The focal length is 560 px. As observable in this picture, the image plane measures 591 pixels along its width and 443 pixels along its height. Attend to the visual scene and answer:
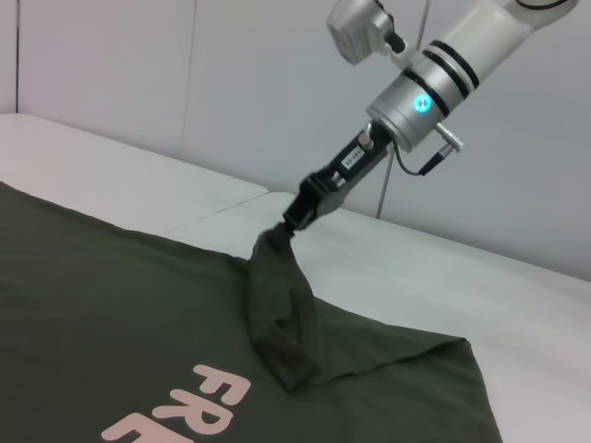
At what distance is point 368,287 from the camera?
2.001ft

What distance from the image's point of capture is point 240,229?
71.1cm

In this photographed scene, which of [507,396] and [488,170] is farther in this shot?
[488,170]

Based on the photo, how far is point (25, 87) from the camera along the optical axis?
41.81 inches

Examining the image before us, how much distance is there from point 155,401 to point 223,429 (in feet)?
0.167

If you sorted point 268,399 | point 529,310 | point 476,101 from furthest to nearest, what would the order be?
point 476,101 → point 529,310 → point 268,399

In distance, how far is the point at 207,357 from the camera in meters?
0.434

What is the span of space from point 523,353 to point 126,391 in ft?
1.187

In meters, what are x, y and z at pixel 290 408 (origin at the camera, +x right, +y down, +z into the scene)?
(0.001, 0.128, 0.393)

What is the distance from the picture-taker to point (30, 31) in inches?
40.30

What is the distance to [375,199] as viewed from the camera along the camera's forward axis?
847mm

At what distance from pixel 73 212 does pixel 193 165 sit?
31.9cm

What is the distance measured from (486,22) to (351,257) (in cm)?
31.2

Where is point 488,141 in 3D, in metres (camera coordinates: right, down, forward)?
(0.270, -0.112, 0.765)

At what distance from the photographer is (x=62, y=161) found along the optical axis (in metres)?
0.848

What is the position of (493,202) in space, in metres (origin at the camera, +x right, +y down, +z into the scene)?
(0.283, -0.031, 0.783)

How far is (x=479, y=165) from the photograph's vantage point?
0.777 m

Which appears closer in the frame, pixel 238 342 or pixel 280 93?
pixel 238 342

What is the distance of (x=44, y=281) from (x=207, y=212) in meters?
0.278

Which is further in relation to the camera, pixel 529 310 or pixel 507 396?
pixel 529 310

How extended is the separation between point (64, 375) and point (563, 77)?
0.661 m

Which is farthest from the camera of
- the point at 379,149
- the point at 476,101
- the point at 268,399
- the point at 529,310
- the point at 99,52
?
the point at 99,52

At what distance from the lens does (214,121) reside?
0.930 metres
